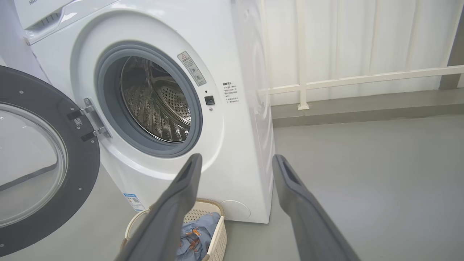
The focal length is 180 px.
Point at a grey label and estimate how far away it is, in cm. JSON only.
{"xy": [184, 57], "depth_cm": 38.2}
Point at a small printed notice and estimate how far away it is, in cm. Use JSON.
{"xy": [231, 94], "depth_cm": 37.8}
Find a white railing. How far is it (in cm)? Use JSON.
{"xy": [335, 82], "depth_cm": 105.7}
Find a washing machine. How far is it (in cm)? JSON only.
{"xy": [153, 98], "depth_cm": 66.4}
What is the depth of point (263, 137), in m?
0.511
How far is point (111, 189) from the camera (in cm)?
93.9
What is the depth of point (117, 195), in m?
0.882
